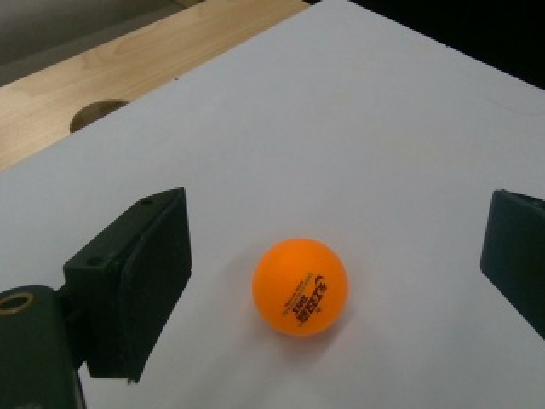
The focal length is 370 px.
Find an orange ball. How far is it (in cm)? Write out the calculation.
Pixel: (298, 276)
Edge pixels: (299, 239), (299, 334)
Size in pixels = 334 − 239 = 95 px
Actual size ≈ 3.7 cm
Distance from the camera = focal length × actual size / size in pixels = 370 × 3.7 / 95 = 14.4 cm
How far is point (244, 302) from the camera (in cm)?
17.1
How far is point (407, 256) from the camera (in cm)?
19.4
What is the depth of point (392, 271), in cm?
18.7
